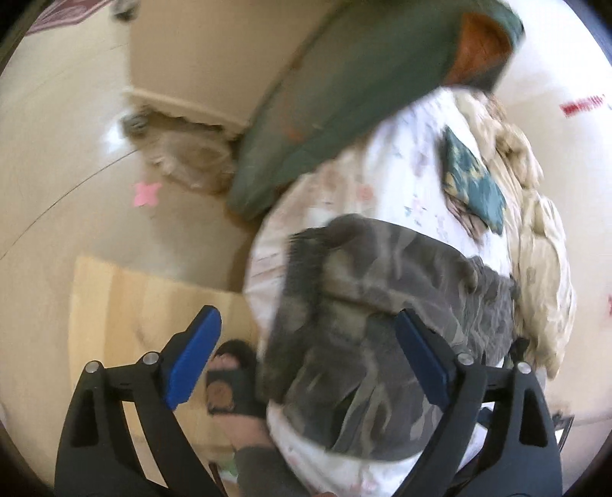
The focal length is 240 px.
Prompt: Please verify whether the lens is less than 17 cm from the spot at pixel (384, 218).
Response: No.

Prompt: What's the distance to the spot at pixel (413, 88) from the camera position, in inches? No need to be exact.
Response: 7 in.

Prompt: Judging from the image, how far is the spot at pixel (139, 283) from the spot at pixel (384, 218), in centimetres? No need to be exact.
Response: 42 cm.

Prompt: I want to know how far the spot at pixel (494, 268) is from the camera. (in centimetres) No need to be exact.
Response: 52 cm.

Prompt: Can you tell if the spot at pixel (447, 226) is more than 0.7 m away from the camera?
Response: No.

